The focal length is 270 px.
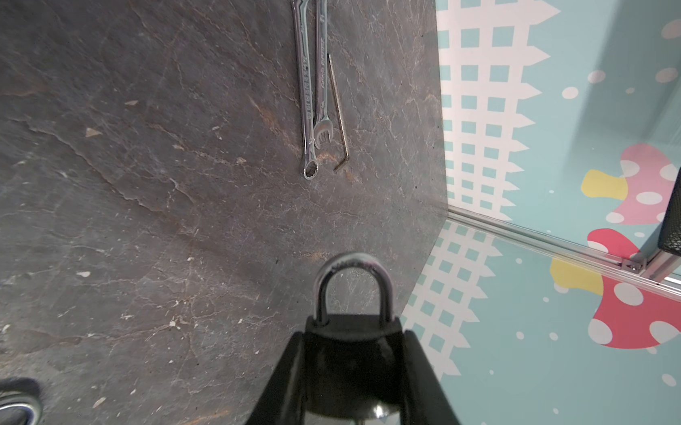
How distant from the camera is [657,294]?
56.5 cm

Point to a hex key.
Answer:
[339,116]

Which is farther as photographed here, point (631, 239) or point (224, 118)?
point (631, 239)

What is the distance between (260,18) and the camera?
194mm

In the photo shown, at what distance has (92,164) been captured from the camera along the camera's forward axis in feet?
0.493

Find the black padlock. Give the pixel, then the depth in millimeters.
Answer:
[351,363], 88 millimeters

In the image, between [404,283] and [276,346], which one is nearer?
[276,346]

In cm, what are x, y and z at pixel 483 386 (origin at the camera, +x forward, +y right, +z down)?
(58.8, 30.6, 34.4)

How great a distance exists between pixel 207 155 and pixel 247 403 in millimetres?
260

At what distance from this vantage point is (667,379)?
0.498 meters

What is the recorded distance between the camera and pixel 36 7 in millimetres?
119

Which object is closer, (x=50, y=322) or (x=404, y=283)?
(x=50, y=322)

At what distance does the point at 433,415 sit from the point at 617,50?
522mm

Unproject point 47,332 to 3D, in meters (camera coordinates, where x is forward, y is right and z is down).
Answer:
(0.159, -0.162, 0.061)

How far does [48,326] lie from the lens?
159mm

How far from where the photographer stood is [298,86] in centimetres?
23.9

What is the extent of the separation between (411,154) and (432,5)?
21.0 cm

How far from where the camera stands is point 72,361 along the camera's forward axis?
17.3 centimetres

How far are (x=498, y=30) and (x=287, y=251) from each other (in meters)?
0.449
